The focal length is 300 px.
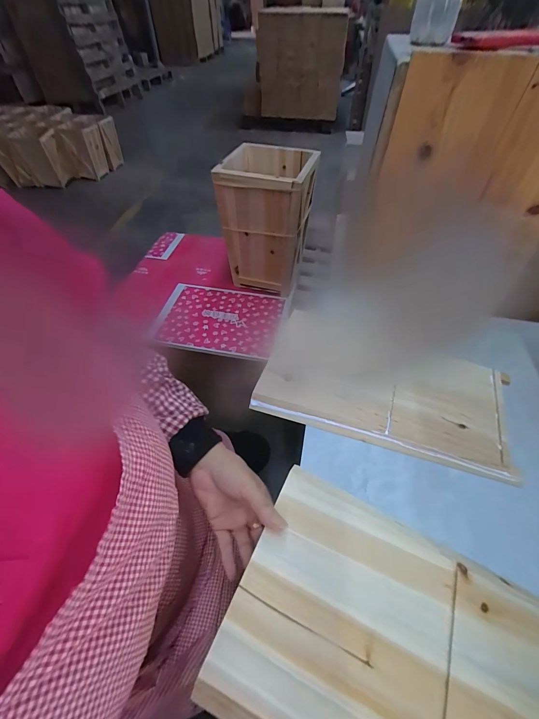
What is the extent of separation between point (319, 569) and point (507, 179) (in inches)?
22.87

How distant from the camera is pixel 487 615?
0.30 m

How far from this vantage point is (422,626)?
29.5 cm

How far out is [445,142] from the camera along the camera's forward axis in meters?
0.43

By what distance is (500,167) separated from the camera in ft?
1.43

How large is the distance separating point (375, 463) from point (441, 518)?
0.317 feet

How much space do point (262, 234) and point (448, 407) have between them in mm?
690

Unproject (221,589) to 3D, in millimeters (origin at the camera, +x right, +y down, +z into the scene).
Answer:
(-64, 304, 401)

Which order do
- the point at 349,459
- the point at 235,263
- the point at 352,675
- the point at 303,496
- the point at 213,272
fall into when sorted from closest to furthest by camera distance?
1. the point at 352,675
2. the point at 303,496
3. the point at 349,459
4. the point at 235,263
5. the point at 213,272

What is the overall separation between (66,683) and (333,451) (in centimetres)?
33.5

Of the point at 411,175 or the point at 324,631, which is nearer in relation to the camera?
the point at 324,631

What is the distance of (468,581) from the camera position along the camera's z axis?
0.32 meters

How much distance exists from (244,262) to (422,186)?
623mm

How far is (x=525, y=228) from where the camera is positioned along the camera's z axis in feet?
1.59

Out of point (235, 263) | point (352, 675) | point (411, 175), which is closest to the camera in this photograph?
point (352, 675)

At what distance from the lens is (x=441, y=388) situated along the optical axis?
46.7 cm

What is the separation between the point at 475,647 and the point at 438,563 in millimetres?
67

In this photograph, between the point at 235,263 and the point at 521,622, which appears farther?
the point at 235,263

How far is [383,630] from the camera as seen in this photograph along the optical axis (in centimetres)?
29.2

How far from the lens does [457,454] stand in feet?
1.35

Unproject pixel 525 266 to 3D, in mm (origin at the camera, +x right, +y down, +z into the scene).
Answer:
(437, -160, 519)

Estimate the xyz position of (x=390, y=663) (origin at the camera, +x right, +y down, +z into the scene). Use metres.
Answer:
(0.112, 0.279, 0.279)

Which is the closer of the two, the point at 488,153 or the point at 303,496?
the point at 303,496
